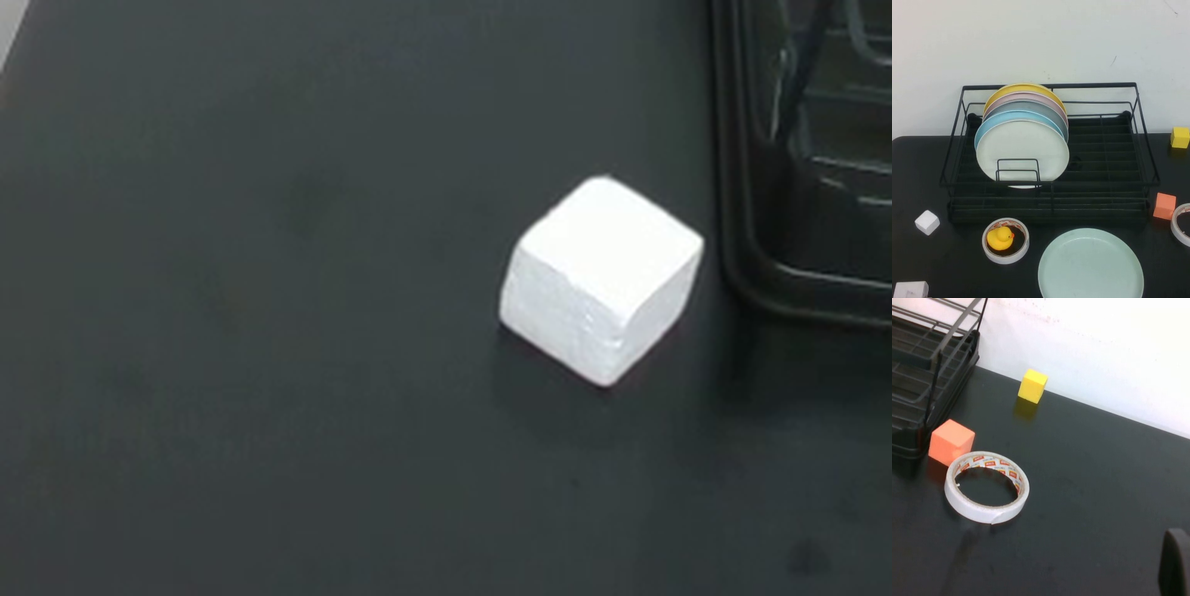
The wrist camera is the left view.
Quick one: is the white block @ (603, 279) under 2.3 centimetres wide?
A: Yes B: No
B: No

